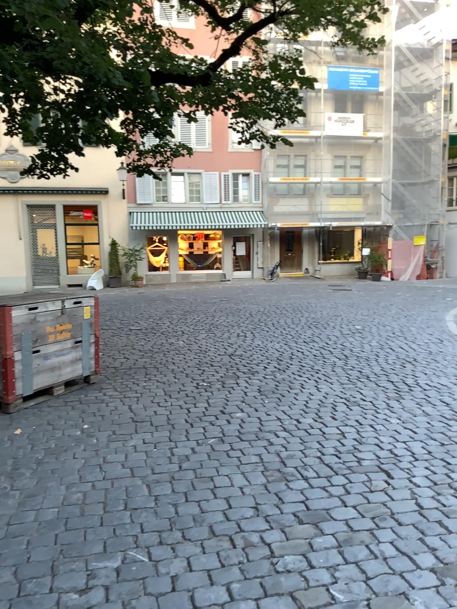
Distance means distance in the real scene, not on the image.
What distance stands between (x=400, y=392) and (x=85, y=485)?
10.3ft

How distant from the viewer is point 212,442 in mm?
3717

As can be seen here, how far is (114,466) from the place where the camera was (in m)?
3.30

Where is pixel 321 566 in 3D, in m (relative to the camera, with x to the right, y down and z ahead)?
(0.42, 1.20, 2.26)

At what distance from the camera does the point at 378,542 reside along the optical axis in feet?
8.01

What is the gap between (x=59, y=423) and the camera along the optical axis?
4102mm

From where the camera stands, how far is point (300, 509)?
2.75 meters

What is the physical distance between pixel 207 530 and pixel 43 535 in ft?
2.69

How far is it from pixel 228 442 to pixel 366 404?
5.02 feet

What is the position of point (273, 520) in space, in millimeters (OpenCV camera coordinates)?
(241, 1165, 2631)

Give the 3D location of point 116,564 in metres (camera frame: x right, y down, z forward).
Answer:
(-0.50, 1.21, 2.29)

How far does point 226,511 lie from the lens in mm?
2730

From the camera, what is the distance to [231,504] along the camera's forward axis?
9.21ft

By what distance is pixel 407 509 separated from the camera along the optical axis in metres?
2.75

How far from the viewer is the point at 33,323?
4.66 meters

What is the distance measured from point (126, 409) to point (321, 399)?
1.80 meters
